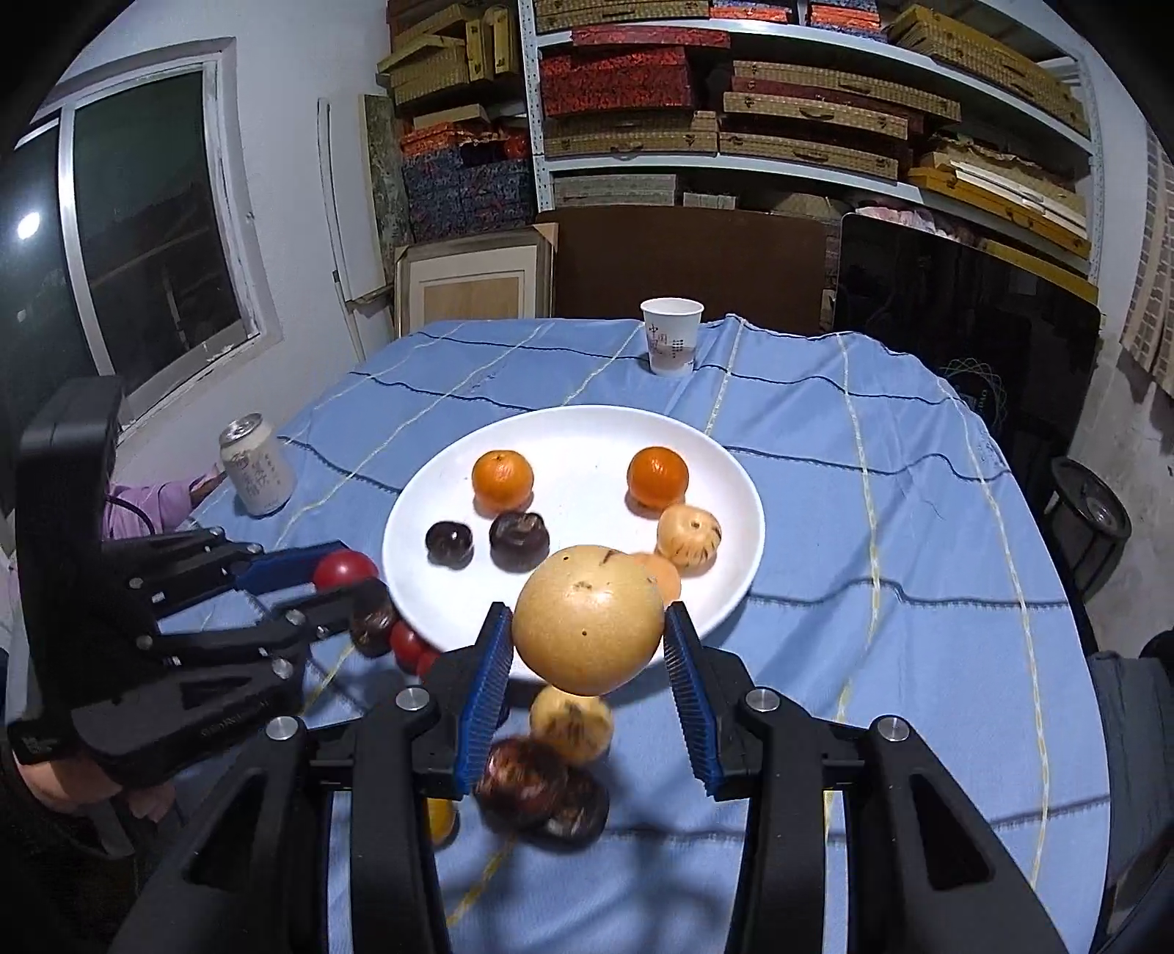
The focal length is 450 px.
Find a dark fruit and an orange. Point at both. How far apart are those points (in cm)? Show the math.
Dark fruit: pixel (519, 538), depth ≈ 28.8 cm
Orange: pixel (658, 475), depth ≈ 31.1 cm
Gap in the image plane ≈ 10.2 cm
Depth gap = 31.1 − 28.8 = 2.3 cm
Distance = √(gap in the image plane² + depth gap²) = √(10.2² + 2.3²) = 10.5 cm
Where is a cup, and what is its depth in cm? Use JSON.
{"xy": [670, 319], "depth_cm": 46.9}
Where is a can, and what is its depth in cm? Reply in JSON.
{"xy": [254, 461], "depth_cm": 34.0}
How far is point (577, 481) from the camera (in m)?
0.36
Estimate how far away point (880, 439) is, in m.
0.40
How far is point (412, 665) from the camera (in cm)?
23.8
